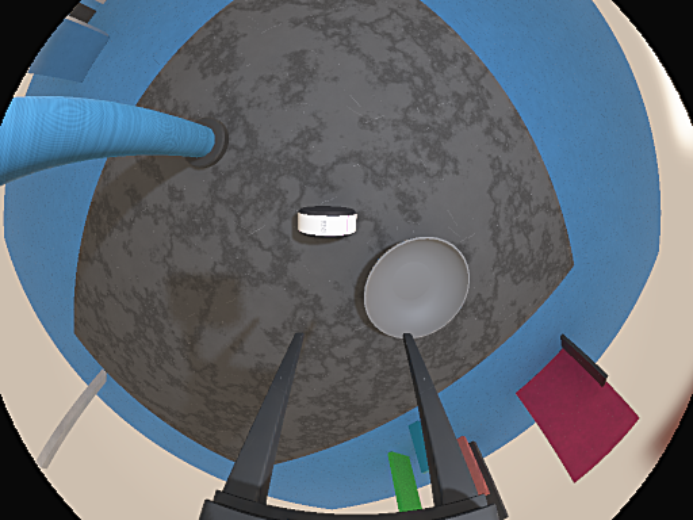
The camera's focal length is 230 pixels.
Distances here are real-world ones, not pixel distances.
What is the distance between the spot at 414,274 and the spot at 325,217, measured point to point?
21.3 cm
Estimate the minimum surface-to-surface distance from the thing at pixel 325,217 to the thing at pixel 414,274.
5.7 cm
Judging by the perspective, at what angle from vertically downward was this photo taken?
19 degrees
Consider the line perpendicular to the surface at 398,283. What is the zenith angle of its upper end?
0 degrees
